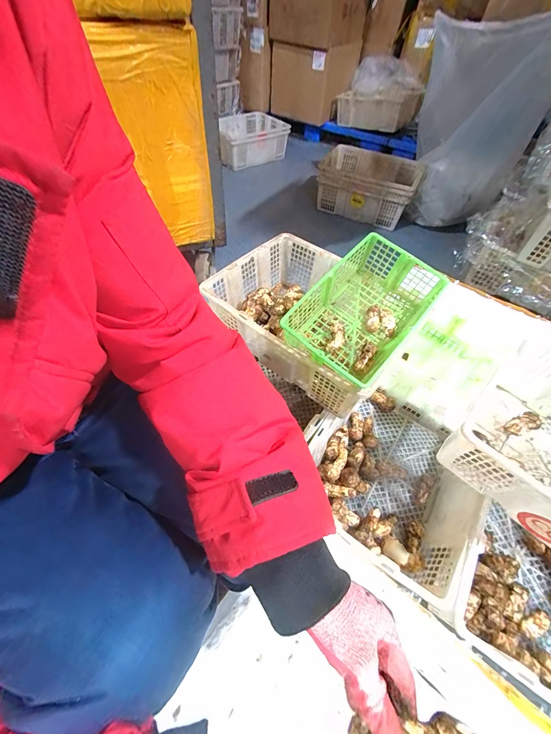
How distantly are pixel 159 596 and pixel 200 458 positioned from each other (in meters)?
0.111

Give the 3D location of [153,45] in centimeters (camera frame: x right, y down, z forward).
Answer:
(-25.9, -68.4, 63.2)

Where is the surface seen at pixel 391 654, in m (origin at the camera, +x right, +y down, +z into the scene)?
(0.092, 0.229, 0.237)

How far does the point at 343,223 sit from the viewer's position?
5.231ft

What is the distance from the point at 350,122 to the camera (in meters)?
2.051

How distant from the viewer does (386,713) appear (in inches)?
8.40

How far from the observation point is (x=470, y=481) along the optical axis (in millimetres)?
596

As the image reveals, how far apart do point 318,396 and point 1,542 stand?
1.872 feet

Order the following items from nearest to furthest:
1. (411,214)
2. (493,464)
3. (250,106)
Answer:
1. (493,464)
2. (411,214)
3. (250,106)

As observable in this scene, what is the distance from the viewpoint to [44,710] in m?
0.210

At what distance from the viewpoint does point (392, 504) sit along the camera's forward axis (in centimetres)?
74.0

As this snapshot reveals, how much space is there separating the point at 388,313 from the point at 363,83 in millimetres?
2397

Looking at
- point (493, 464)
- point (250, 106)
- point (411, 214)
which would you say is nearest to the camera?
point (493, 464)

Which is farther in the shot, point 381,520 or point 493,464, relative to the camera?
point 381,520

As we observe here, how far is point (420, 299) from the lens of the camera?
2.360 feet

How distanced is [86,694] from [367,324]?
0.686 meters

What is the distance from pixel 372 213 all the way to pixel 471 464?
1.339m

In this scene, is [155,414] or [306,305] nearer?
[155,414]

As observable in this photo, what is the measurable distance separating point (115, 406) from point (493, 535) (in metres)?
0.860

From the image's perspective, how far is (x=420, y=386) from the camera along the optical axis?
0.835 meters

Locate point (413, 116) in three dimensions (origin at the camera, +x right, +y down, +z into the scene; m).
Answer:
(0.952, -1.729, 2.048)

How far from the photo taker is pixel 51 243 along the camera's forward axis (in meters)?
0.100

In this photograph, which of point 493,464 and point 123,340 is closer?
point 123,340
